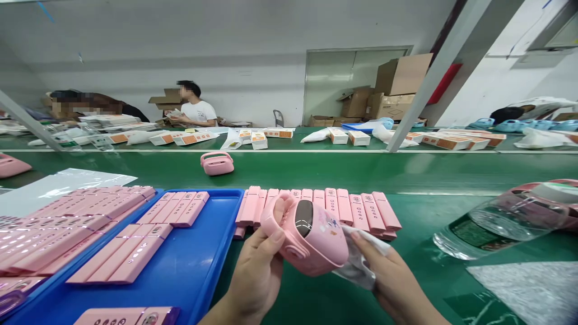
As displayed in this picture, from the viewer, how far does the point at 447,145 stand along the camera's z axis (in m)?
0.858

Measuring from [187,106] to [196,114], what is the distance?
13.7 cm

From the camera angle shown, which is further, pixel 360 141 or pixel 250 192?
pixel 360 141

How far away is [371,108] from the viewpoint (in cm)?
264.7

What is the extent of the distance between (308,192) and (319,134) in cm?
68.8

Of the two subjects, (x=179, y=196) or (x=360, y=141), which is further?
(x=360, y=141)

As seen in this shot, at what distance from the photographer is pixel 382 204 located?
0.351 metres

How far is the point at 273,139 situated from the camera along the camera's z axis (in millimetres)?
1064

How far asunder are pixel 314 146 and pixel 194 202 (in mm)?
797

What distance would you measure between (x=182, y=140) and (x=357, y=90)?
2.975 meters

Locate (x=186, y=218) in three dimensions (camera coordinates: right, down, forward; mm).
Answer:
(-227, 176, 335)

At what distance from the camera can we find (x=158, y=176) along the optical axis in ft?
4.371

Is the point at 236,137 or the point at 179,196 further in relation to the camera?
the point at 236,137

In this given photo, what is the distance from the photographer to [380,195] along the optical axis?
0.378 metres

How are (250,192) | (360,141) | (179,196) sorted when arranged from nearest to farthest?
(250,192), (179,196), (360,141)

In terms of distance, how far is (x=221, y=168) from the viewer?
562 mm

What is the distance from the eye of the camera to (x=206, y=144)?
3.511 ft

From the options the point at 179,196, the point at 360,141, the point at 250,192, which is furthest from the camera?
the point at 360,141

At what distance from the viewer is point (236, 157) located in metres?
0.844

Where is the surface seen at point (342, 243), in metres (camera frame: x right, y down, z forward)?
(0.073, 0.128, 0.169)

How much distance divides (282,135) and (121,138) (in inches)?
46.03

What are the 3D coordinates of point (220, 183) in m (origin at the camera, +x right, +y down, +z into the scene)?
(-0.274, 0.122, 0.630)

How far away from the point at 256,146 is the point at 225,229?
2.019ft
